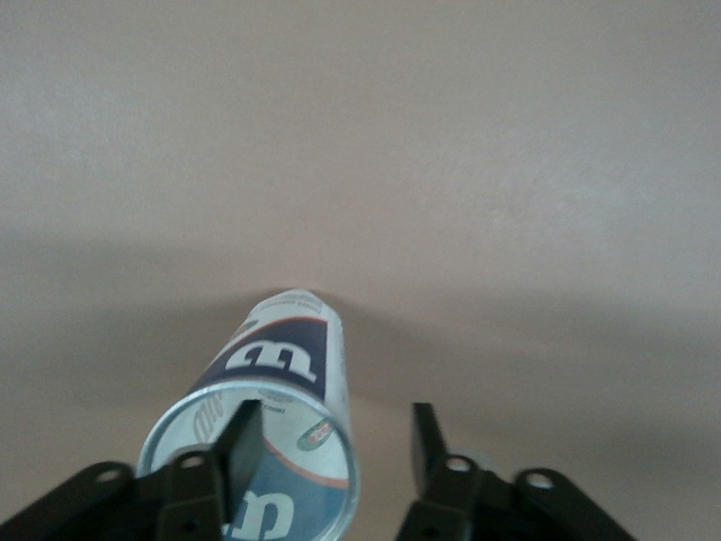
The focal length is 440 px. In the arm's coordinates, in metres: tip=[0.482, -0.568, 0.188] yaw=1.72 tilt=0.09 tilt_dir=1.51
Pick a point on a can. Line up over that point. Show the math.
Can: pixel (284, 357)
Going straight down, the gripper lands at: (336, 440)
Error right in the picture ≈ -0.020 m
Error up in the picture ≈ 0.028 m
Picture right, in the arm's axes = (cos(yaw), sin(yaw)) = (cos(1.72), sin(1.72)) = (-0.149, 0.989)
Picture up, in the arm's axes = (-sin(yaw), cos(yaw)) = (-0.989, -0.149)
Move = error right × picture right + error up × picture up = -0.020 × (-0.149, 0.989) + 0.028 × (-0.989, -0.149) = (-0.025, -0.024) m
New position = tip + move = (0.482, -0.568) + (-0.025, -0.024) = (0.457, -0.592) m
Distance to move = √((-0.025)² + (-0.024)²) = 0.035 m
Lined up already (within 0.02 m)? 0.035 ≥ 0.02, so no
